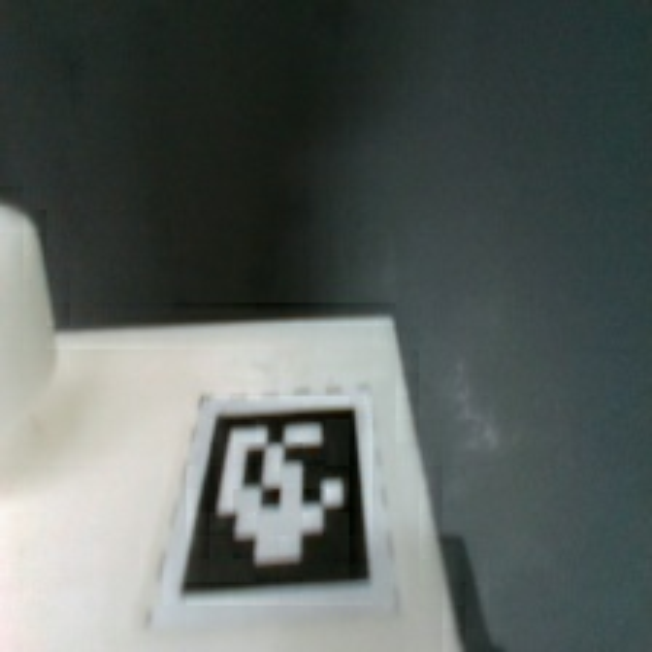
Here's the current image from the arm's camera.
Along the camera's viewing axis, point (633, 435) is 5.7 inches out.
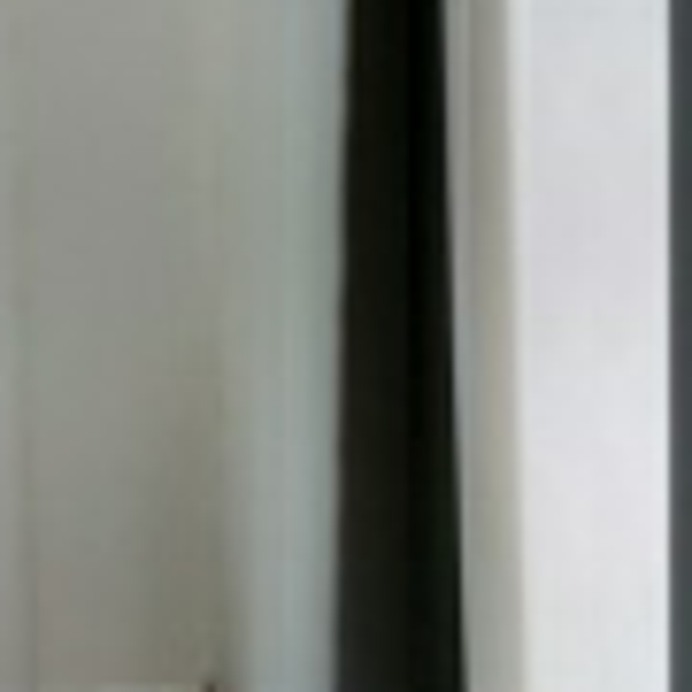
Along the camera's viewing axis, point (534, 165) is 6.3 inches out.
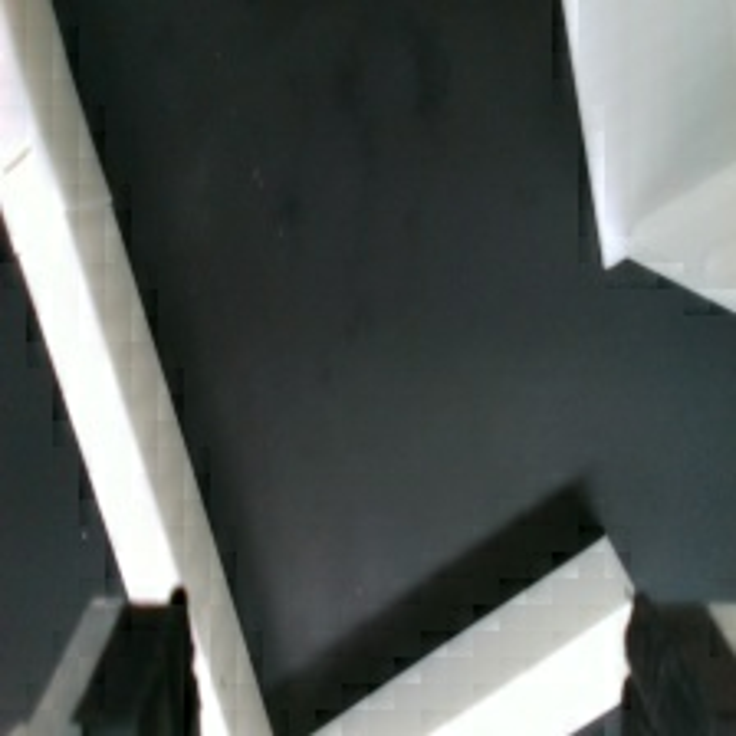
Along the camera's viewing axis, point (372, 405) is 8.4 inches out.
